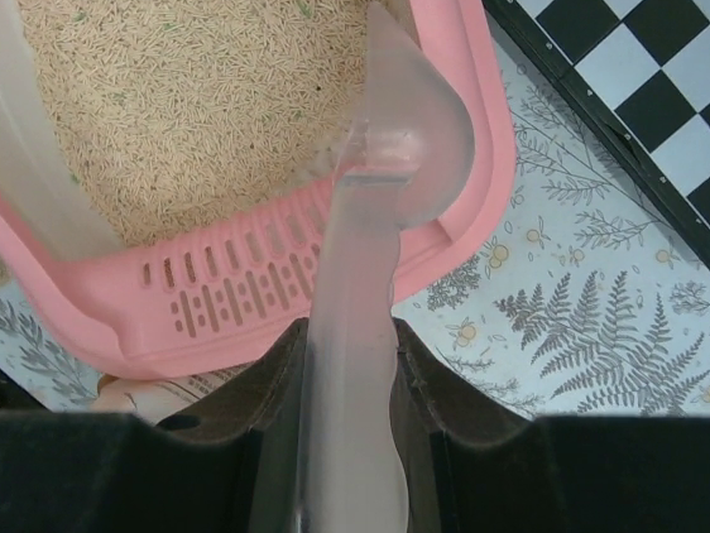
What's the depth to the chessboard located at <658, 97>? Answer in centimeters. approximately 29.3 centimeters
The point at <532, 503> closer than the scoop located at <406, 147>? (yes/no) yes
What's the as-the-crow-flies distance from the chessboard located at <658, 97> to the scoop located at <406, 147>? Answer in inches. approximately 8.7 inches
